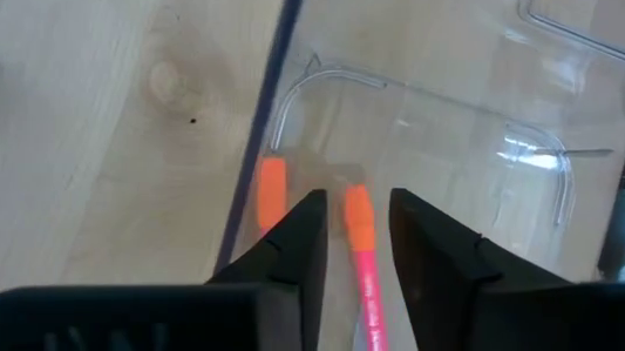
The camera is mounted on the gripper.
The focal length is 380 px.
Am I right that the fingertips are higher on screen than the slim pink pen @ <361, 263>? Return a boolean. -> True
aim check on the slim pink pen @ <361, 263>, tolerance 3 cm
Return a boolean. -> False
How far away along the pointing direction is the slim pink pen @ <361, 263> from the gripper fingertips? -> 0.033 m
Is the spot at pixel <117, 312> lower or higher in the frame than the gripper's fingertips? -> Lower
